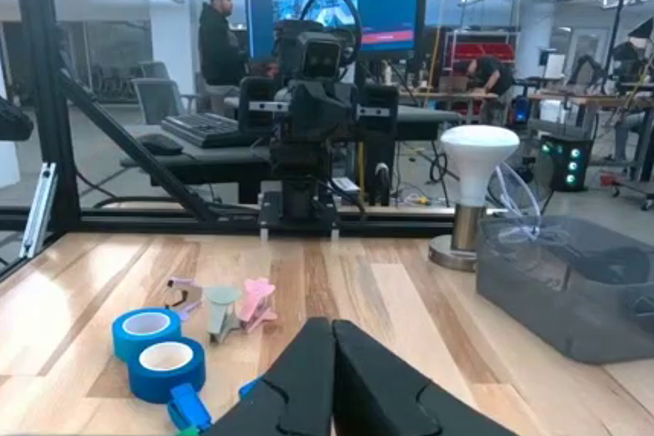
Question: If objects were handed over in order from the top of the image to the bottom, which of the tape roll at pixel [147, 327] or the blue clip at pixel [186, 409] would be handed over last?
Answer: the blue clip

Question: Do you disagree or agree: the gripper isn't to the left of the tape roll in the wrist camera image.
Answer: agree

